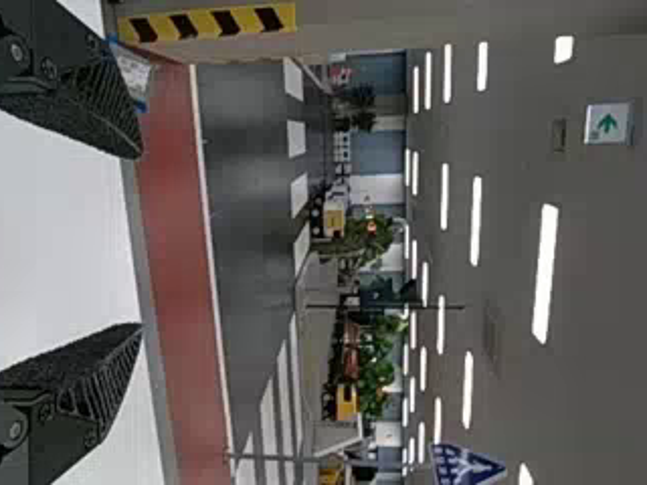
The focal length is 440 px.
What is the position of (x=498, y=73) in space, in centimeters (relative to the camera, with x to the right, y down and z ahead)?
(208.2, -201.9, 529.4)

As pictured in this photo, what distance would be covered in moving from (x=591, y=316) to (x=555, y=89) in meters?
1.908

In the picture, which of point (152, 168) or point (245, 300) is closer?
point (152, 168)

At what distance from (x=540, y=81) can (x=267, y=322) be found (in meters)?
3.645

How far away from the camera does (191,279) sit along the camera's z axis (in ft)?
9.303

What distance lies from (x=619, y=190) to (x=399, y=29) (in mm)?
1856

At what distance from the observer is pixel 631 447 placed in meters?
2.786

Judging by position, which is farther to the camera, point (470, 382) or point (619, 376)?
point (470, 382)

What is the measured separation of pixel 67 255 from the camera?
384 mm

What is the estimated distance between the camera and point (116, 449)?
454mm

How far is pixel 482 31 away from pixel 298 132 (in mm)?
5550

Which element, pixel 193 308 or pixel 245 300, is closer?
pixel 193 308

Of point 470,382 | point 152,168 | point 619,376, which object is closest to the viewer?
point 152,168

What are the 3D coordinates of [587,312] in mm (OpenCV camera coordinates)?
(1943, 516, 3302)

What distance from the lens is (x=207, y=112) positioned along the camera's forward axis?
3168 mm

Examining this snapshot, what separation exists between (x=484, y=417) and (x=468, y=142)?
4067 millimetres

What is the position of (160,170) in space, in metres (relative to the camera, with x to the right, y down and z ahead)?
(-0.917, -0.403, 2.417)

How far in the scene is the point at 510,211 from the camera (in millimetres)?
4995

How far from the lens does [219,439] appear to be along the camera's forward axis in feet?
10.811

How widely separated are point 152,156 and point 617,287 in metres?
2.986

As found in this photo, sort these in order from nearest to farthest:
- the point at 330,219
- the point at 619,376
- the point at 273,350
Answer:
the point at 619,376 → the point at 273,350 → the point at 330,219

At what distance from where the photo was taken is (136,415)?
0.498 m

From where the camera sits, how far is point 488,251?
19.221 ft
